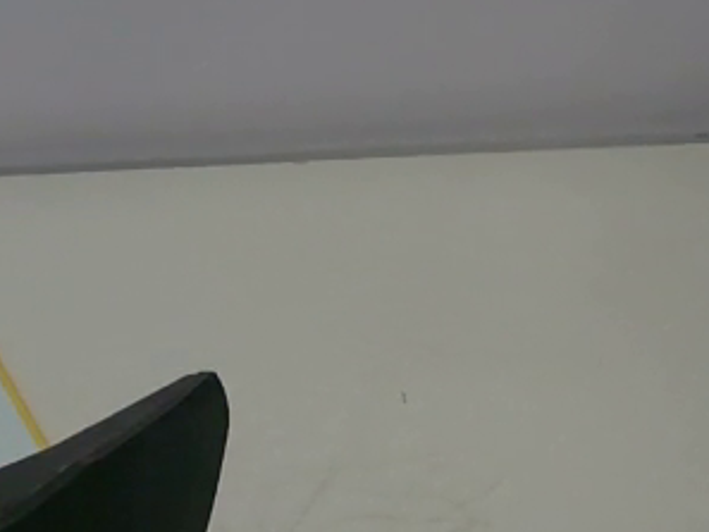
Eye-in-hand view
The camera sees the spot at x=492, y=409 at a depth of 687 mm.
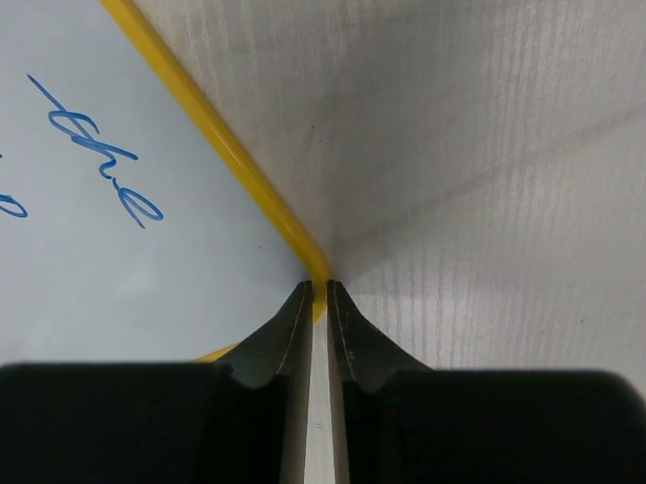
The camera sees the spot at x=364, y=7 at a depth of 103 mm.
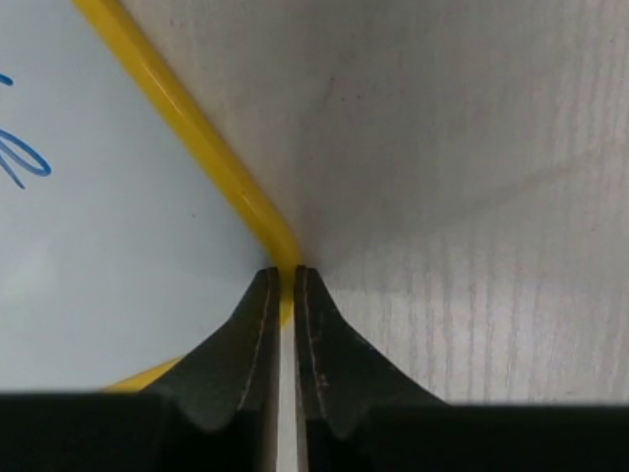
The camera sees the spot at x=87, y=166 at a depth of 148 mm.
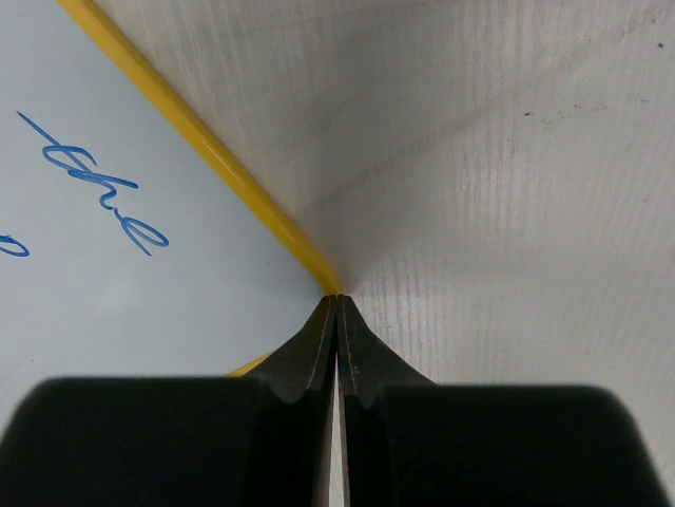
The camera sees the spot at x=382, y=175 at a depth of 127 mm.
